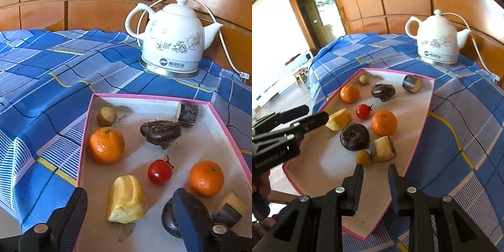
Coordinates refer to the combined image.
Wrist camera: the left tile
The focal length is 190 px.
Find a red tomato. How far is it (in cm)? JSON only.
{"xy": [159, 172], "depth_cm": 18.9}
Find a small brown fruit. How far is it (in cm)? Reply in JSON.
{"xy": [106, 115], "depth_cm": 24.7}
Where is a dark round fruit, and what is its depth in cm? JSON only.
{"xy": [169, 220], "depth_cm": 14.9}
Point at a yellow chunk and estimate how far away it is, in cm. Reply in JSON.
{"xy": [126, 199], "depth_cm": 15.2}
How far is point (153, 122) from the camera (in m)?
0.235
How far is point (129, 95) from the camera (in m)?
0.274
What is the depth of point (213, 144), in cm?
25.6
